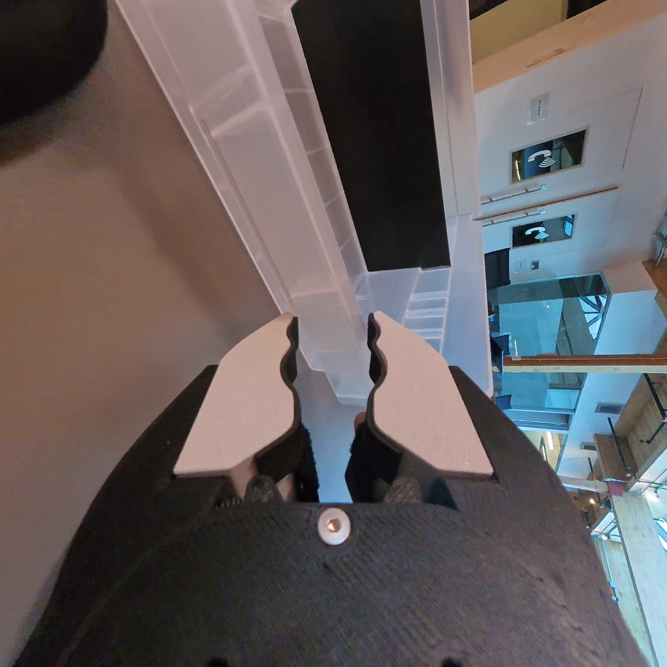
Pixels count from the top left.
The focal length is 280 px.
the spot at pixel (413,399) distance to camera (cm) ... 8
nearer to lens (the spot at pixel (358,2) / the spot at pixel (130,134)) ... spot at pixel (130,134)
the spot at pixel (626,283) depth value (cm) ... 423
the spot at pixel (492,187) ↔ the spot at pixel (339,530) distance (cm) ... 522
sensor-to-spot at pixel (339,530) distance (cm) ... 5
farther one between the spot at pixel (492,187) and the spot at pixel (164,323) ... spot at pixel (492,187)
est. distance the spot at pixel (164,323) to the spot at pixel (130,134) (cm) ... 6
